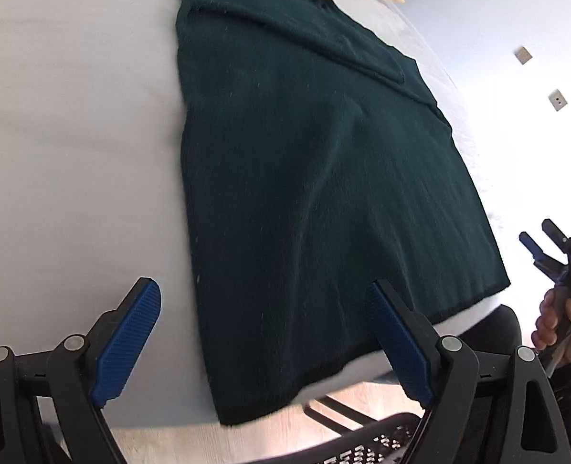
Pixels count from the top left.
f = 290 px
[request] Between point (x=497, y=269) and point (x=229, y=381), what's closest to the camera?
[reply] point (x=229, y=381)
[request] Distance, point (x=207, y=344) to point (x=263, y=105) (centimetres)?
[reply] 18.8 centimeters
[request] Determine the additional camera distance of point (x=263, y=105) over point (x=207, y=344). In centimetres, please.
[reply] 7.8 centimeters
